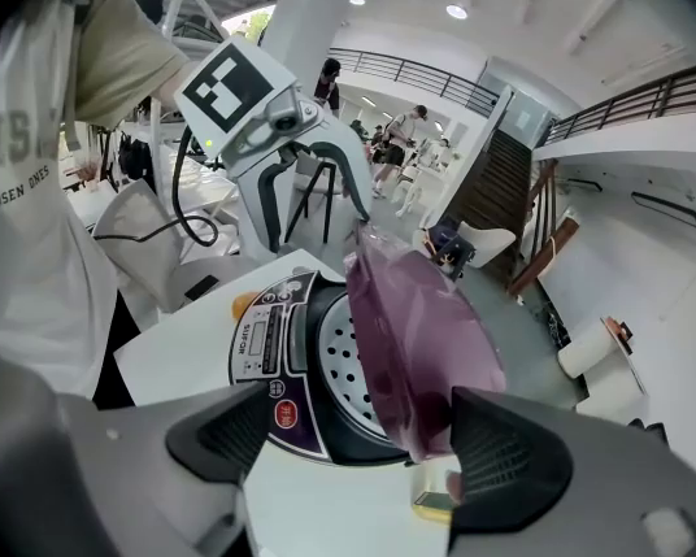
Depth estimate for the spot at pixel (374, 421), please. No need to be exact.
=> Around 20 centimeters
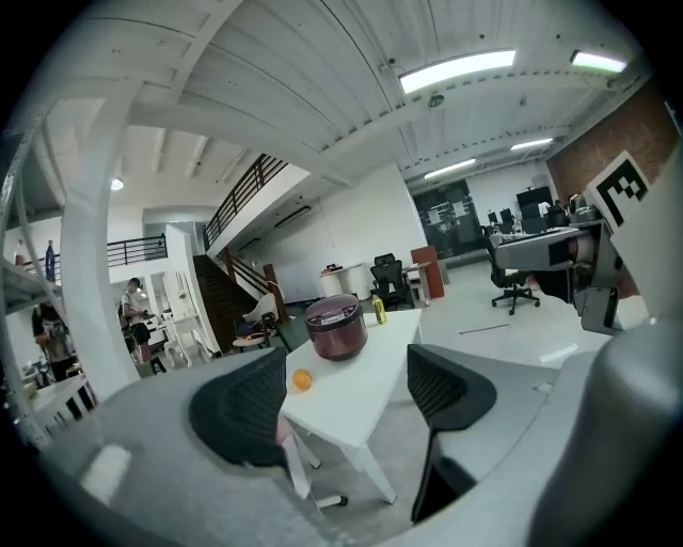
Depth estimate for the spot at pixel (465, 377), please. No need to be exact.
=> Around 4 centimeters
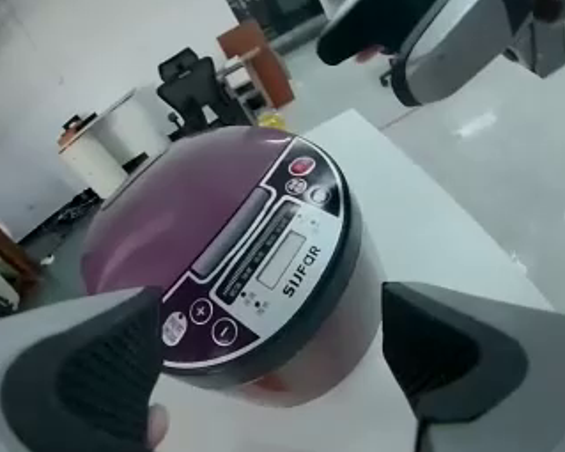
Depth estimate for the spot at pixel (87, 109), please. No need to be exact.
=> Around 223 centimeters
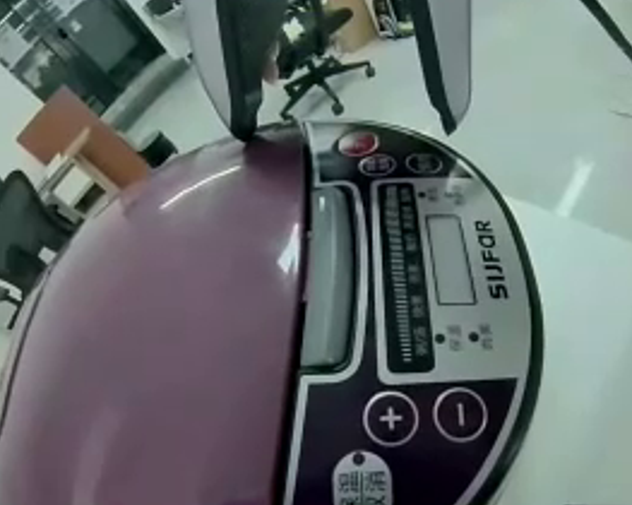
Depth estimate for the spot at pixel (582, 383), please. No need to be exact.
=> Around 23 centimeters
